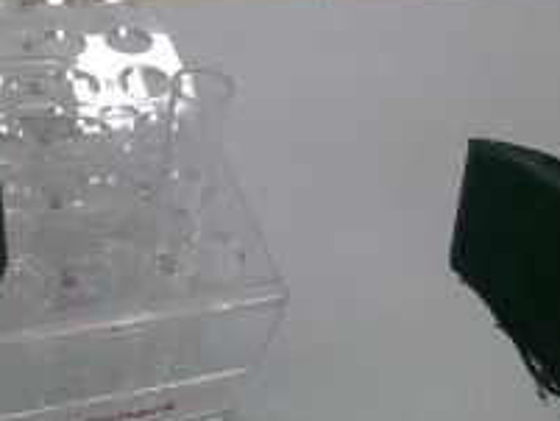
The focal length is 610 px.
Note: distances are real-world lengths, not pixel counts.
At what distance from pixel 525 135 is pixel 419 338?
0.537 ft

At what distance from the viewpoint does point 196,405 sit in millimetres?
182

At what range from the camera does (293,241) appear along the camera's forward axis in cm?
25.8

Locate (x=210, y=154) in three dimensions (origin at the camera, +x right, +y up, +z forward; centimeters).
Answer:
(-2.1, 1.6, 17.7)

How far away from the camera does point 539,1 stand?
48.0cm

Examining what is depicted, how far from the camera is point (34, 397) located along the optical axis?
148 mm

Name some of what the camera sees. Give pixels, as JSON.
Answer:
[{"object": "clear acrylic rack", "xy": [115, 291]}]

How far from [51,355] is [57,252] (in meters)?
0.02

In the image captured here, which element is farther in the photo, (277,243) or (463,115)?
(463,115)

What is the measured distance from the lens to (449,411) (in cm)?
22.6

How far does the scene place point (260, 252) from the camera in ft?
0.52

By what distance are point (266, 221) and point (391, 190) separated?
67 mm

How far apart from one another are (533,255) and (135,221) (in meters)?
0.10

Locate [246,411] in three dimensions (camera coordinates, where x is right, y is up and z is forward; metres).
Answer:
(-0.012, -0.065, 0.203)

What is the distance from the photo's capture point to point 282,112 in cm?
31.4

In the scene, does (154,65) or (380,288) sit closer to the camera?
(154,65)

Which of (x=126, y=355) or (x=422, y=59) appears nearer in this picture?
(x=126, y=355)

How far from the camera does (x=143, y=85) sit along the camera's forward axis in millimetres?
194
